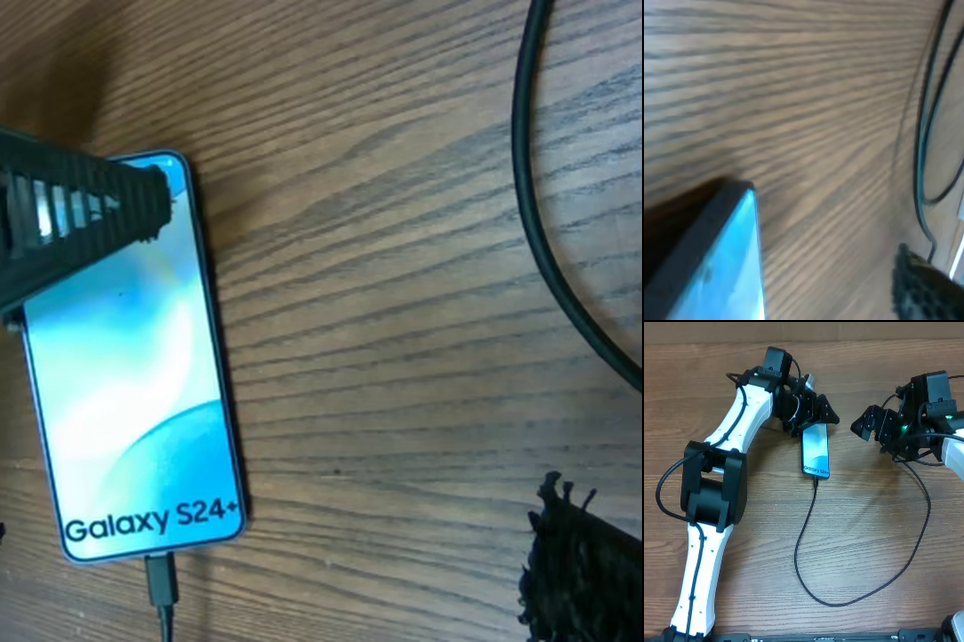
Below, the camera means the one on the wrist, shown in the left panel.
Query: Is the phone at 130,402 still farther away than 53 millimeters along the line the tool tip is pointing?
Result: Yes
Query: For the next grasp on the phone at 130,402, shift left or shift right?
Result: Left
